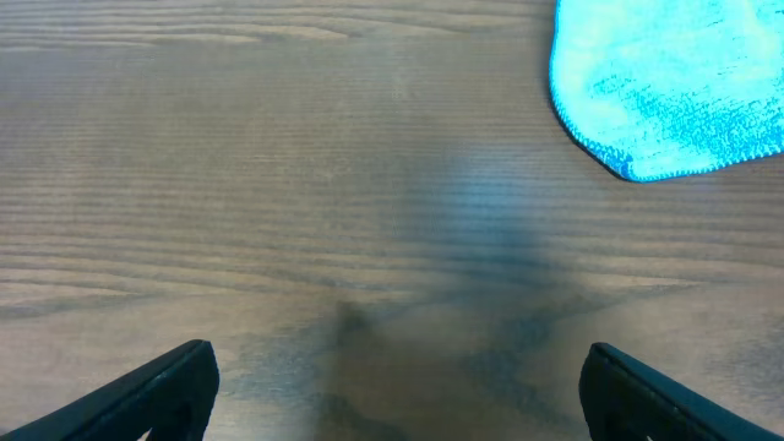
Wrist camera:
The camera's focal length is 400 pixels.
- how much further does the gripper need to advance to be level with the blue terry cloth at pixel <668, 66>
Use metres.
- Around 0.181 metres to go.
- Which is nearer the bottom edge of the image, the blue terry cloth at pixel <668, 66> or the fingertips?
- The fingertips are nearer the bottom of the image than the blue terry cloth at pixel <668, 66>.
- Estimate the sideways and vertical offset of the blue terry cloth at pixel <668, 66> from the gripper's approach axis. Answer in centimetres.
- Shift 16.3 centimetres right and 5.2 centimetres up.
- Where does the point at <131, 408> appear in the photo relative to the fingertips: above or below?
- The point at <131, 408> appears below the fingertips in the photo.
